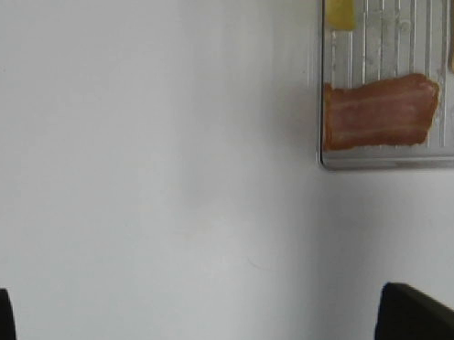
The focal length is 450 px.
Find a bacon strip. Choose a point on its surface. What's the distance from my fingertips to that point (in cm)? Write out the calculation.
Where the fingertips would meet: pixel (194, 317), depth ≈ 12.1 cm
Bacon strip: pixel (389, 111), depth ≈ 32.3 cm
Forward = object depth − fingertip depth = 32.3 − 12.1 = 20.2 cm
Right of the fingertips ≈ 13.8 cm
Down from the fingertips ≈ -9.4 cm
Total distance = √(forward² + right² + down²) = √(20.2² + 13.8² + (-9.4)²) = 26.2 cm
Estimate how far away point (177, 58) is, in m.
0.34
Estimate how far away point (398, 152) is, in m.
0.33
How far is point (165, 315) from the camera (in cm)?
36.5
